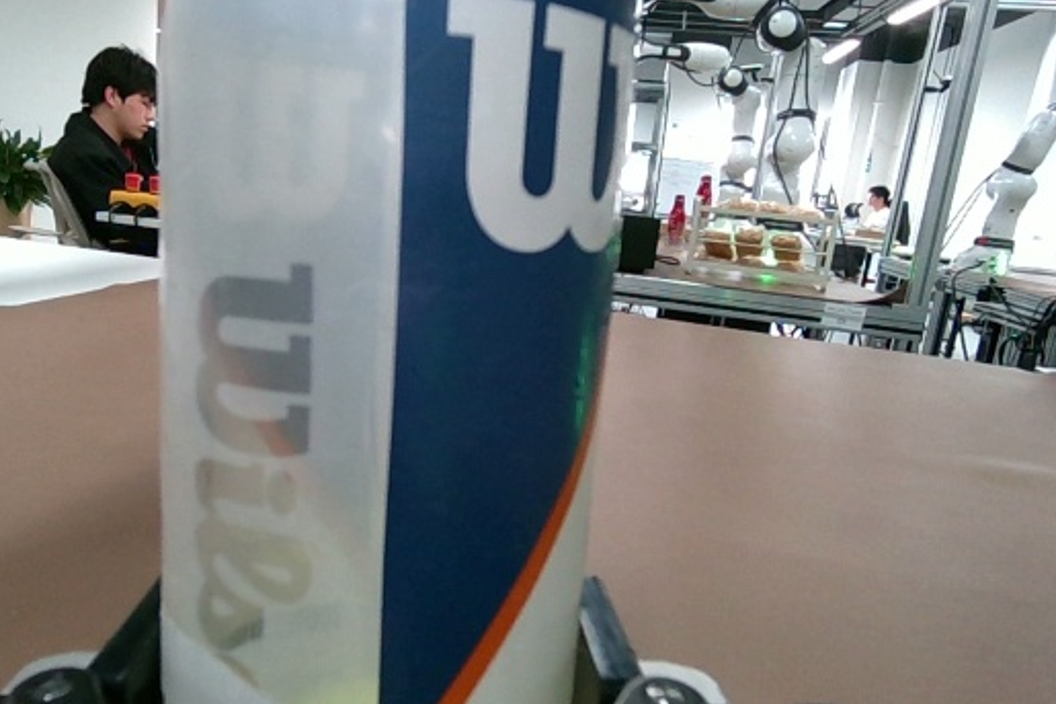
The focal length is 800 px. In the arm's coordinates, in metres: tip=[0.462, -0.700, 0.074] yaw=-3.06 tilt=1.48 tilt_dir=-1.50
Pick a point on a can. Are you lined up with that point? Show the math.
Can: at (398, 13)
Going straight down, the gripper lands: below the picture
Offset right in the picture ≈ -0.003 m
Offset up in the picture ≈ -0.064 m, after correcting for the viewing angle (in raw pixels, the point is above the landing spot)
Picture right, in the arm's axes = (cos(yaw), sin(yaw)) = (cos(-3.06), sin(-3.06)) = (-0.997, -0.082)
Picture up, in the arm's axes = (-sin(yaw), cos(yaw)) = (0.082, -0.997)
Move = offset right × picture right + offset up × picture up = -0.003 × (-0.997, -0.082) + (-0.064) × (0.082, -0.997) = (-0.002, 0.064) m
Goal = tip + move = (0.462, -0.700) + (-0.002, 0.064) = (0.460, -0.636) m
Distance to move = √((-0.002)² + 0.064²) = 0.064 m
Lined up (within 0.02 m)? 0.064 ≥ 0.02, so no
